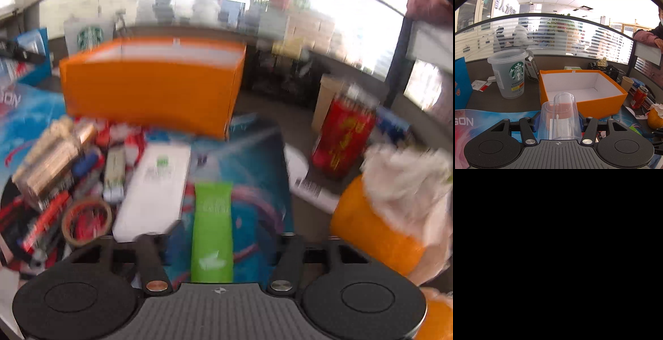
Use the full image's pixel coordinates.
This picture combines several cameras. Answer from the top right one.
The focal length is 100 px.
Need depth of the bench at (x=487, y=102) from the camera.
32.1 cm

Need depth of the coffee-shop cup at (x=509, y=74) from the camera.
29.9 cm

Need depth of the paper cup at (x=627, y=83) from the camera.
43.0 cm

